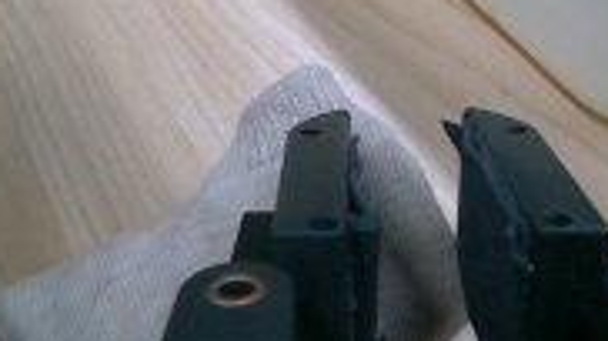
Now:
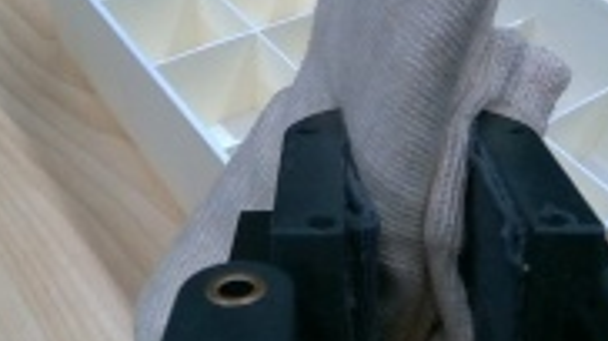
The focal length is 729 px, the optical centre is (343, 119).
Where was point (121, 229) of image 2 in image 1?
out of view
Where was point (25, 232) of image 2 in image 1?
out of view
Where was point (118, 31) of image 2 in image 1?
out of view
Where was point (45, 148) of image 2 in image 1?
out of view
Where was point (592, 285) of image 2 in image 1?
on the gripper
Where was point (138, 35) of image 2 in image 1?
out of view
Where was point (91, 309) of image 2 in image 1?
out of view
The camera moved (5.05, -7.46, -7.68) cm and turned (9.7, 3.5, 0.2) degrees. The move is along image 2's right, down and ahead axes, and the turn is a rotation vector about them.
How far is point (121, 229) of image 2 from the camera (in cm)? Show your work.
Same point in image 1: out of view, so can't triangulate
Estimated depth: about 30.4 cm
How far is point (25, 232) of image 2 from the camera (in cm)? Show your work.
Same point in image 1: out of view, so can't triangulate
Estimated depth: about 29.7 cm
